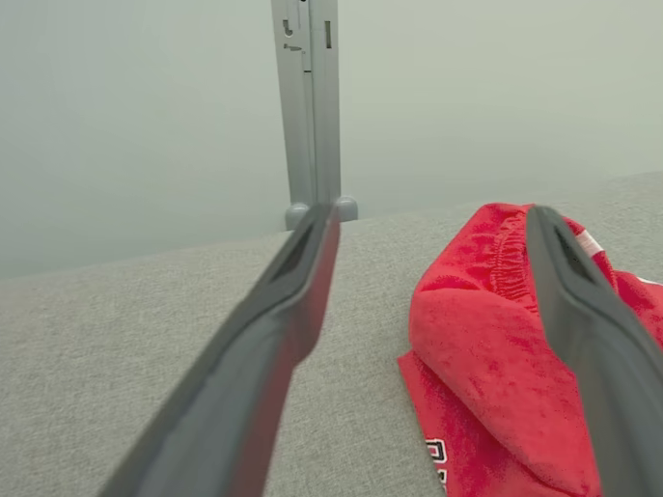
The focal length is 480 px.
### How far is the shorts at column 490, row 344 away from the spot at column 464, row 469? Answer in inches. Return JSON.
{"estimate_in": 2.2}

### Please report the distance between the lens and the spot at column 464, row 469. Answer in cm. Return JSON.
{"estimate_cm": 20.7}

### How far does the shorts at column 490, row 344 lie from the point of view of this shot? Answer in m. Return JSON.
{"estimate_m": 0.201}

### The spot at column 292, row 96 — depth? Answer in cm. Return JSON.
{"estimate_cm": 62.9}

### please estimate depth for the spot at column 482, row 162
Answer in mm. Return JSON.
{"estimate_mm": 751}

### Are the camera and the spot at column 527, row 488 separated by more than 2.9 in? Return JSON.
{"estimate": true}

